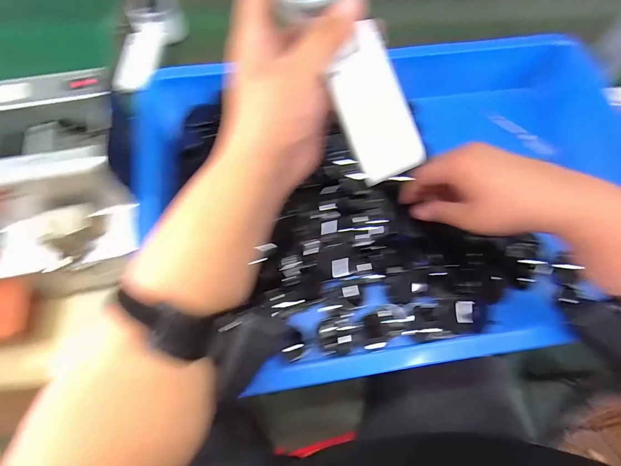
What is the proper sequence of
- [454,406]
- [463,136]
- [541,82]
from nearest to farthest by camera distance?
[454,406], [541,82], [463,136]

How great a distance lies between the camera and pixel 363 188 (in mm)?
408

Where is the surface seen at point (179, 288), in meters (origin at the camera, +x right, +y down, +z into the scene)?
(-0.084, 0.036, 0.222)

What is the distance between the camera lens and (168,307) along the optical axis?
21.8 cm

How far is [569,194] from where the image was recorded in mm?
295

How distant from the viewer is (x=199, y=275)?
0.227 meters

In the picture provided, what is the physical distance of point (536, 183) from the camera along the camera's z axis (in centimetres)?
30.1

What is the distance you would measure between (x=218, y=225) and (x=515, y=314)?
1.042 feet

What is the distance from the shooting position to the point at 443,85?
1.992ft

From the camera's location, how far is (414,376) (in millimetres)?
466

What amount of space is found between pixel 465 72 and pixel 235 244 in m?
0.542

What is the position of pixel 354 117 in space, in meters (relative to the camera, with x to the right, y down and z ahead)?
(0.030, -0.078, 0.235)

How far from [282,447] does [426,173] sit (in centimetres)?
88.1

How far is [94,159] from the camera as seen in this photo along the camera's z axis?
29.8 cm

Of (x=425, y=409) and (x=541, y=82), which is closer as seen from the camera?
(x=425, y=409)

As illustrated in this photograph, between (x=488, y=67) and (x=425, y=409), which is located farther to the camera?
(x=488, y=67)

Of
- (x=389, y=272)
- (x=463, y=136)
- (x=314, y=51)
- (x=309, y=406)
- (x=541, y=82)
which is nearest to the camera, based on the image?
(x=314, y=51)

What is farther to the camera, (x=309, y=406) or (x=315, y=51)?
(x=309, y=406)

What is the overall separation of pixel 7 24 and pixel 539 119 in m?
0.885

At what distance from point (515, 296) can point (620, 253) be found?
0.116 m

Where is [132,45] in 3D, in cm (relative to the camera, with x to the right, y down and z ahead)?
(-27.6, -29.0, 53.6)

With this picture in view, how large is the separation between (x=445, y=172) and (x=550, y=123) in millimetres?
276

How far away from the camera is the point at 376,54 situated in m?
0.232
